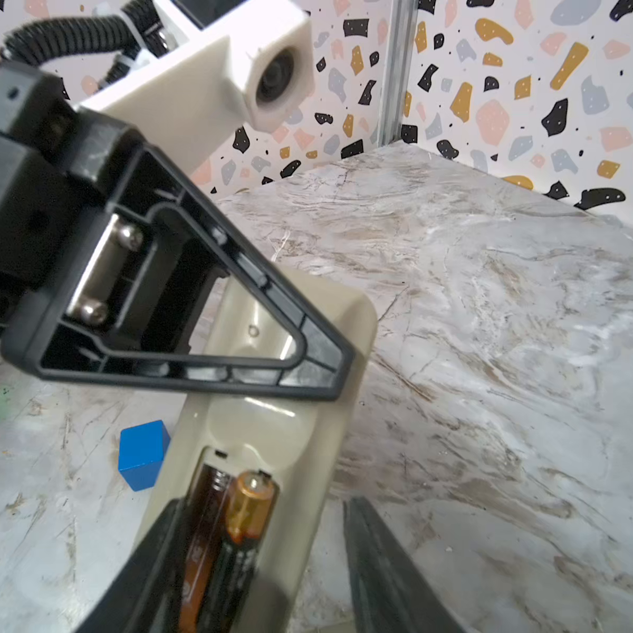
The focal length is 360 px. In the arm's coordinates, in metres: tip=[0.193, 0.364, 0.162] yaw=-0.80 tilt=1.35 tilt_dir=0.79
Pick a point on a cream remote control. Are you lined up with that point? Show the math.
Cream remote control: pixel (322, 438)
Where the gripper would land if lowered vertically: (263, 516)
Gap right in the image ~ 0.017 m
Gap up in the image ~ 0.016 m
Image right, in the arm's axes = (cos(yaw), sin(yaw)) = (cos(-0.80), sin(-0.80)) = (0.697, -0.717)
Image up, in the arm's axes = (-sin(yaw), cos(yaw)) = (0.717, 0.697)
Move = gap right * image right + gap up * image up = 0.017 * (0.697, -0.717) + 0.016 * (0.717, 0.697) = (0.023, -0.001) m
New position = tip + move = (0.193, 0.364) + (0.023, -0.001) = (0.216, 0.363) m
Distance to move = sqrt(0.023**2 + (-0.001)**2) = 0.023 m
Lined up (within 0.02 m)? 0.023 >= 0.02, so no
